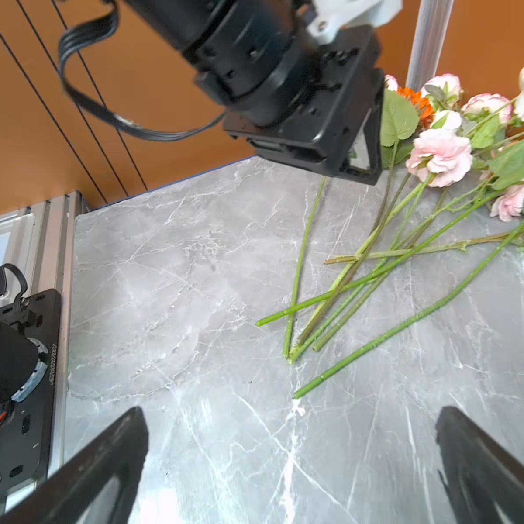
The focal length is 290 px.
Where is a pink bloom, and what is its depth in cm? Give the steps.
Pixel: (442, 149)
Opposite edges: (414, 145), (467, 171)
Apparent size = sqrt((467 - 414)**2 + (171 - 145)**2) = 59 px
Real size ~ 7.5 cm
Distance from the camera = focal length * real size / apparent size = 290 * 7.5 / 59 = 36.9 cm
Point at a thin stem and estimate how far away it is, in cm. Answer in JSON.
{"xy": [445, 301], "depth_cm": 31.2}
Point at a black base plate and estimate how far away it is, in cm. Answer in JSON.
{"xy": [14, 453], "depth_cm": 25.0}
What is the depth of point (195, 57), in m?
0.135
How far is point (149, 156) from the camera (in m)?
0.529
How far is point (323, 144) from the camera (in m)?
0.151
